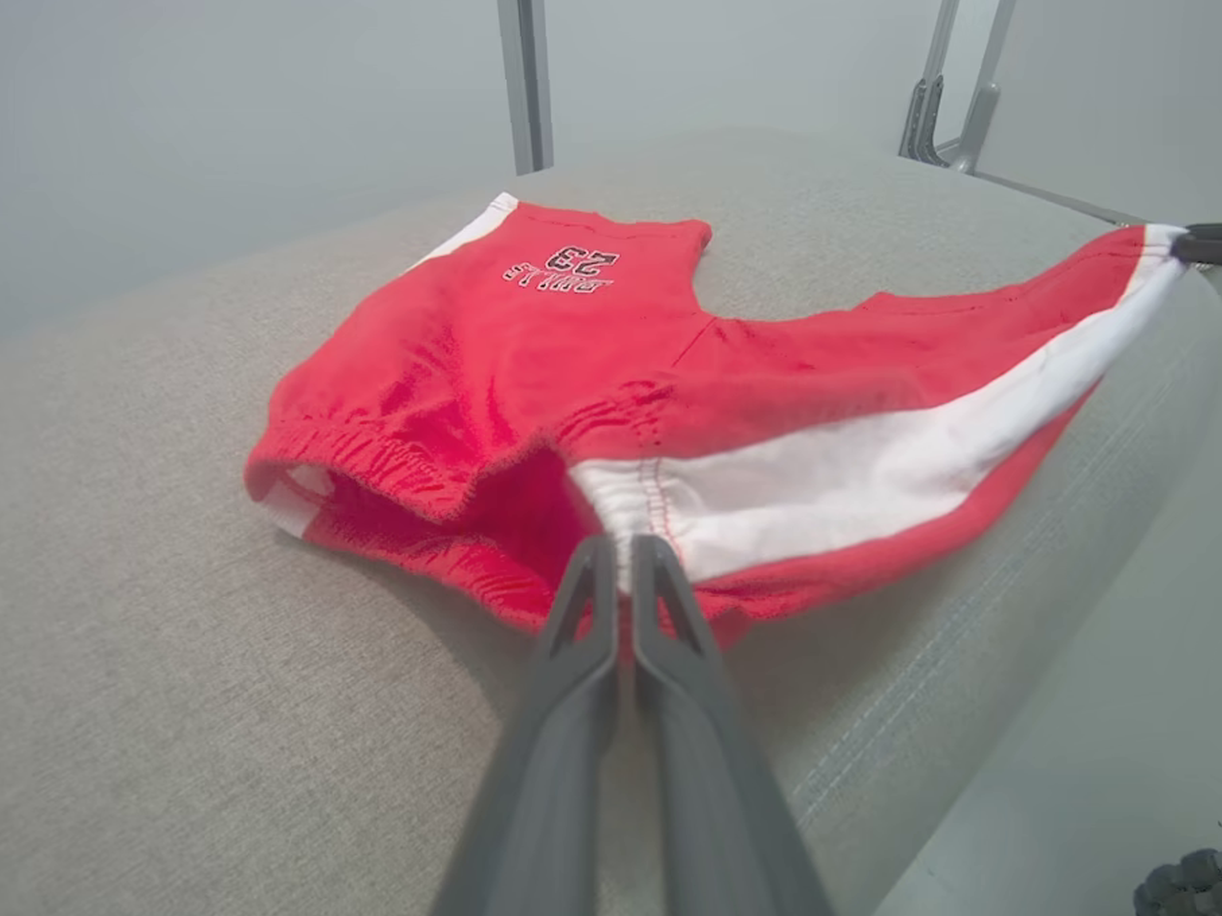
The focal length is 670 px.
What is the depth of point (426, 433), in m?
0.22
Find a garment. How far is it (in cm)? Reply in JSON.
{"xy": [908, 422], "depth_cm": 18.8}
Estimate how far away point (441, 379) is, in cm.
25.7
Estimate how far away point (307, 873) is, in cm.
17.0
